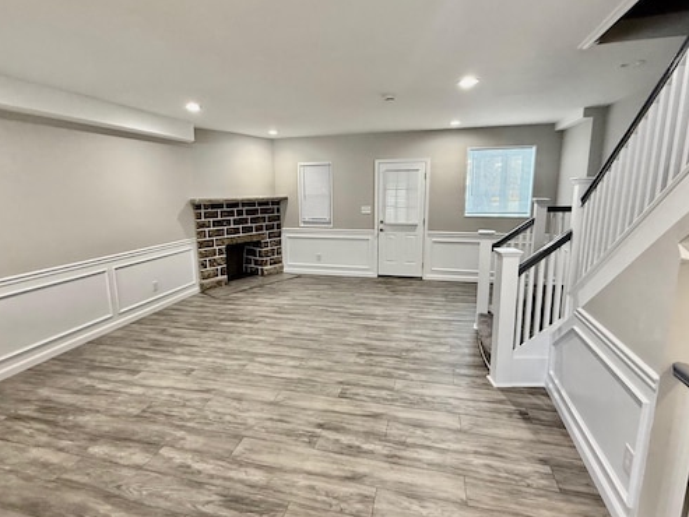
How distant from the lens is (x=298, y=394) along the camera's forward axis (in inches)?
107

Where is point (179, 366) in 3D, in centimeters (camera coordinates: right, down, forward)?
(-149, 97, 317)

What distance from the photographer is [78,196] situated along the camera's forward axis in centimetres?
356

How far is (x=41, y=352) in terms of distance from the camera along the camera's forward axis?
10.8ft

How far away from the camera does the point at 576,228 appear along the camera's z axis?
2419mm

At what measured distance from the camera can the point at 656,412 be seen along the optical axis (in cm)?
147

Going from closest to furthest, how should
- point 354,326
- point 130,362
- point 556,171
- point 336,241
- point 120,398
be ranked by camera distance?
1. point 120,398
2. point 130,362
3. point 354,326
4. point 556,171
5. point 336,241

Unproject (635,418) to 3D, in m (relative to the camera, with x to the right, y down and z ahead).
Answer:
(1.33, 0.73, 1.63)

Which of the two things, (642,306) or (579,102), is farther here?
(579,102)

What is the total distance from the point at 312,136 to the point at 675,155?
5.45 metres

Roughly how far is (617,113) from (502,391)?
130 inches

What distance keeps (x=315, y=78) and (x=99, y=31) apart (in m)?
1.50

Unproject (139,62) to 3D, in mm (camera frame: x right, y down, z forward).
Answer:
(-1477, -1413, 2480)

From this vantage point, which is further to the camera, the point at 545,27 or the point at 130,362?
the point at 130,362

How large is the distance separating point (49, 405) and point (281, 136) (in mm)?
4936

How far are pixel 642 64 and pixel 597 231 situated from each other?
5.33ft

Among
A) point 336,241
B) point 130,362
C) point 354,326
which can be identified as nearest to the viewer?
point 130,362

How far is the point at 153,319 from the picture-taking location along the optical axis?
440cm

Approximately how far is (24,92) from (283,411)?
10.8ft

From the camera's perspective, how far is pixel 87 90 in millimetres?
3141

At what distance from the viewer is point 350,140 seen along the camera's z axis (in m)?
6.07

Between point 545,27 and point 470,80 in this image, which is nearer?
point 545,27

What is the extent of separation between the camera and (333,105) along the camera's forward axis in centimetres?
388
